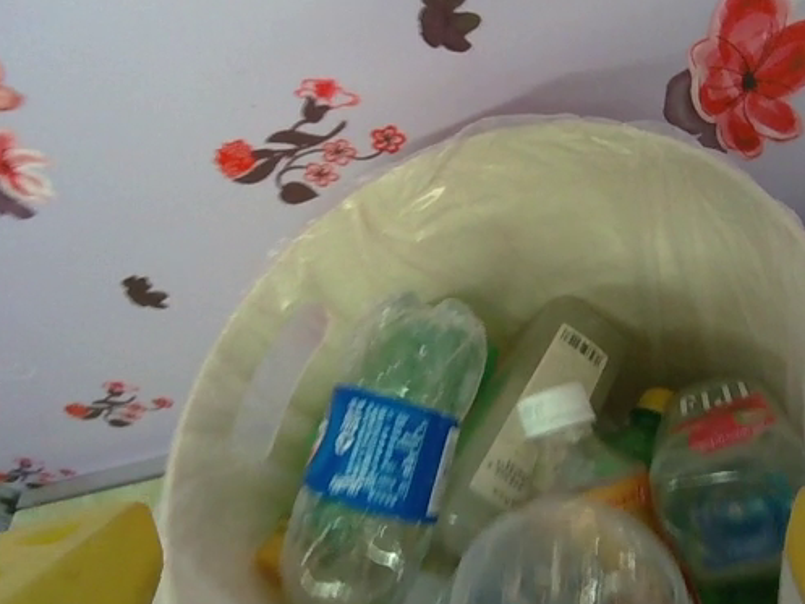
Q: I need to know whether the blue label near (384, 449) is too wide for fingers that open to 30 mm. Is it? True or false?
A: true
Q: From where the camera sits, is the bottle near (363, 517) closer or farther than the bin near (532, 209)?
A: closer
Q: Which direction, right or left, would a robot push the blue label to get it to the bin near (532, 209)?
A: right
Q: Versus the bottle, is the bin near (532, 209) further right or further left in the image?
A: right
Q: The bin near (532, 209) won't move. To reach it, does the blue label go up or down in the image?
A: up
